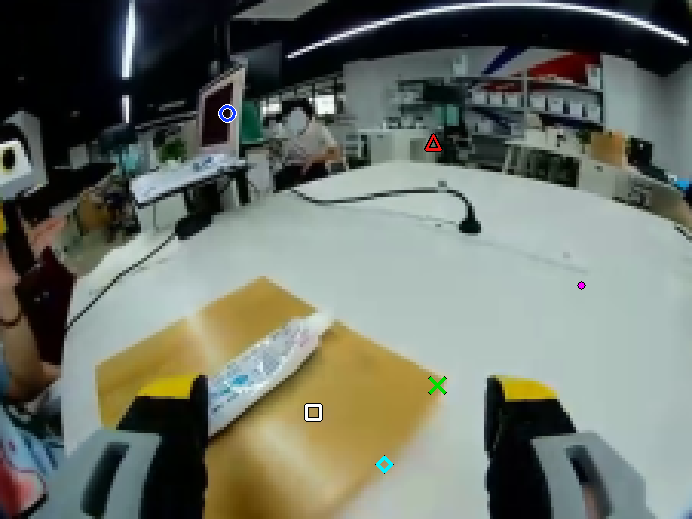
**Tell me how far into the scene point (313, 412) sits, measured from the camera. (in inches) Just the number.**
5.8

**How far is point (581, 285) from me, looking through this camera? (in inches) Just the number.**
10.1

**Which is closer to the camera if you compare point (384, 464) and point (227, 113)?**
point (384, 464)

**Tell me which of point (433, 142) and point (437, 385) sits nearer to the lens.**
point (437, 385)

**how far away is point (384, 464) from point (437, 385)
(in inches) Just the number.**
2.4

